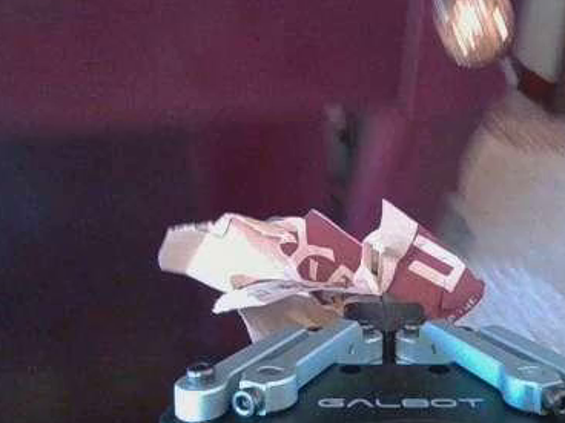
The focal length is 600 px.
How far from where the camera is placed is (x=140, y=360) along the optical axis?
939mm

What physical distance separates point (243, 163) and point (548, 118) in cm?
137.6

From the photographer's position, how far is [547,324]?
1087 mm

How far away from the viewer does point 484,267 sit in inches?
48.06

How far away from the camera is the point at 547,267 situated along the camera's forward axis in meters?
1.22

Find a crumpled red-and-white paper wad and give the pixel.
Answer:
(320, 270)

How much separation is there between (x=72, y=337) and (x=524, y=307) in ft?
2.60

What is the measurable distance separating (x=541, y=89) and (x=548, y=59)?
10.4 centimetres

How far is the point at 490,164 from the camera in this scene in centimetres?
158.6

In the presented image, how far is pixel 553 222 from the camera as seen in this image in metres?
1.35

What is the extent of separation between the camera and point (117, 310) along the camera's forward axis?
36.02 inches

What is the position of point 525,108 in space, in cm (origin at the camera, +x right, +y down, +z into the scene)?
(80.5, -34.2, 189.5)

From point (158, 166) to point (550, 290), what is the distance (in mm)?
814

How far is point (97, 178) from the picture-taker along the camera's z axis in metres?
0.79

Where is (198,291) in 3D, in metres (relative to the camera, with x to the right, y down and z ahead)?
(-0.121, 0.119, 0.923)
